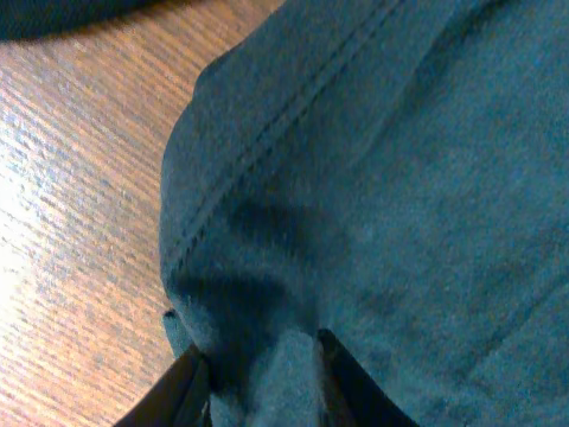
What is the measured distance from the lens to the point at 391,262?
0.11 meters

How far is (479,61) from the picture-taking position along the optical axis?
101 millimetres

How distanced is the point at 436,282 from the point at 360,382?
1.98 inches

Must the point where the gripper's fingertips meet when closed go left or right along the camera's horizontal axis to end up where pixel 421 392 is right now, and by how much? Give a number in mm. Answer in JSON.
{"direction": "right", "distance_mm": 44}

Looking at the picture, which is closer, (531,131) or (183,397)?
(183,397)

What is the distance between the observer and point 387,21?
0.318 feet

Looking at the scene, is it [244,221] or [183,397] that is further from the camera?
[244,221]

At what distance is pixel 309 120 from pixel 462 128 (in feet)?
0.14

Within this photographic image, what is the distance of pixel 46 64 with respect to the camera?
0.10 m

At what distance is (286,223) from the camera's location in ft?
0.33

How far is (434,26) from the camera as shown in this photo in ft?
0.32

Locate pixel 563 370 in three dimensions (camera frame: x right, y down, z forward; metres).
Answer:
(0.081, 0.046, 0.114)

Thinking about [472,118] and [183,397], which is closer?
[183,397]

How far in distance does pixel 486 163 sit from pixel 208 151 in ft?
0.24

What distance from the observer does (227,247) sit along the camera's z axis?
95mm

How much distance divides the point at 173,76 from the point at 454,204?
0.08m

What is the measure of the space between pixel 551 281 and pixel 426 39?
0.249ft

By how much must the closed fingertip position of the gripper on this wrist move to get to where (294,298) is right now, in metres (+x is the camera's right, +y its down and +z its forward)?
(0.007, -0.011, 0.007)

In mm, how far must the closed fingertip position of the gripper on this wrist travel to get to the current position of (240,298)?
14

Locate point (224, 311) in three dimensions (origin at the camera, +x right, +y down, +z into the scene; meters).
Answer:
(-0.015, 0.024, 0.093)

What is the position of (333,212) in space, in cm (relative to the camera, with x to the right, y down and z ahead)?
(1.3, 0.0, 10.3)

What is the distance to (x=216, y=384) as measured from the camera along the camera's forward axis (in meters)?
0.09

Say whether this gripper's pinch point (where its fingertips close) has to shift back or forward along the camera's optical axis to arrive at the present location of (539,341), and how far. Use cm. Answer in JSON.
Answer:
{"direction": "forward", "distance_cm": 1.8}

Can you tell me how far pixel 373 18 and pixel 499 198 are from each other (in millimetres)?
58

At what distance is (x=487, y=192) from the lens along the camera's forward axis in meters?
0.11
